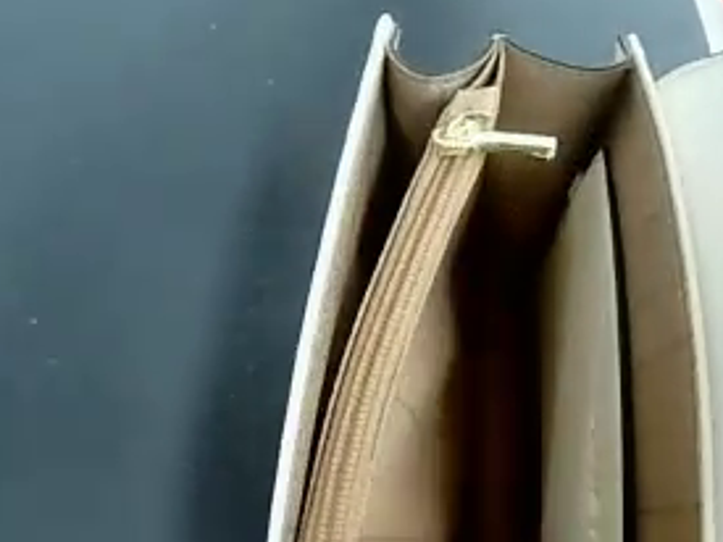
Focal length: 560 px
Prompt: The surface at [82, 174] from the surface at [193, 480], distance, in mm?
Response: approx 112 mm

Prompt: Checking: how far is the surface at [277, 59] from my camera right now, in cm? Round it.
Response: Around 23 cm.

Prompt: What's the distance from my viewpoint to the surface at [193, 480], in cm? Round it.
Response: Estimated at 17 cm.

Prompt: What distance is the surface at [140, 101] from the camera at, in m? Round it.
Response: The surface at [140, 101] sits about 0.20 m away.

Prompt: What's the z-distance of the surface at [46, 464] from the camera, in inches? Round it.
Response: The surface at [46, 464] sits about 6 in away.

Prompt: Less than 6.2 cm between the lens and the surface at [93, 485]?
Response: nope

